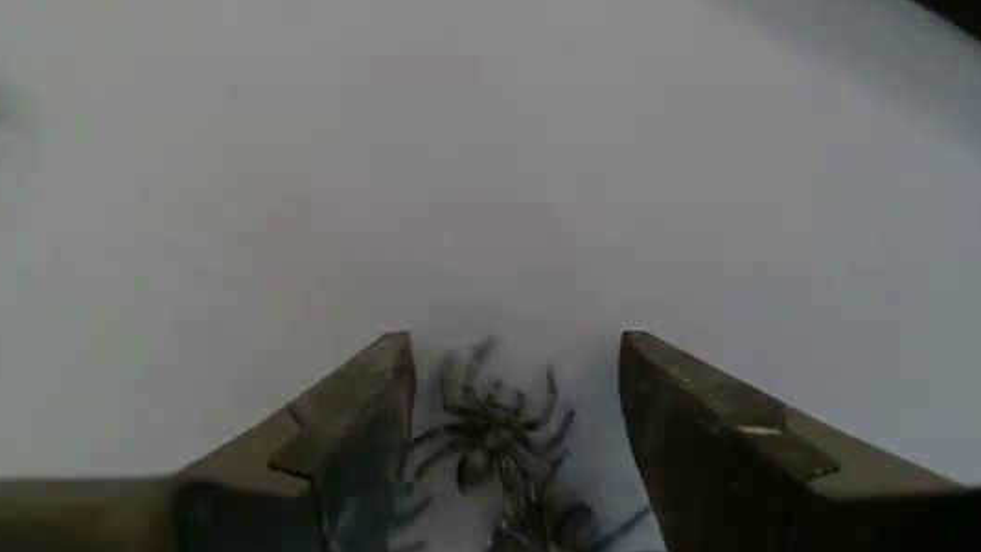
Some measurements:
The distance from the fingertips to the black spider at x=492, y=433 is 1.3 cm.
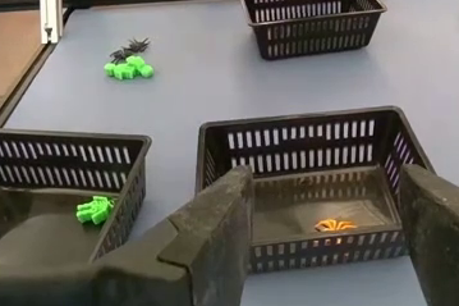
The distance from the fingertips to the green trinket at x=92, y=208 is 25.5 cm.
